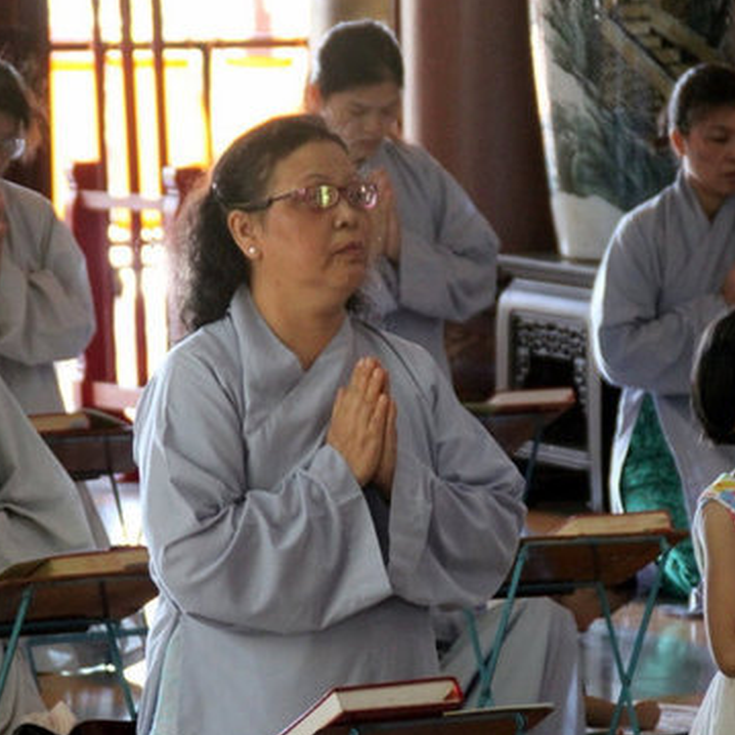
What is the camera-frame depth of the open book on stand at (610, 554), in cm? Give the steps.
Edge pixels: (525, 539), (682, 538)
Real size parallel to the image plane: about 28.5 cm
Size in pixels = sqrt((682 - 525)^2 + (539 - 538)^2) = 157 px
Focal length: about 3920 px
Depth = focal length * real size / size in pixels = 3920 * 28.5 / 157 = 711.6 cm
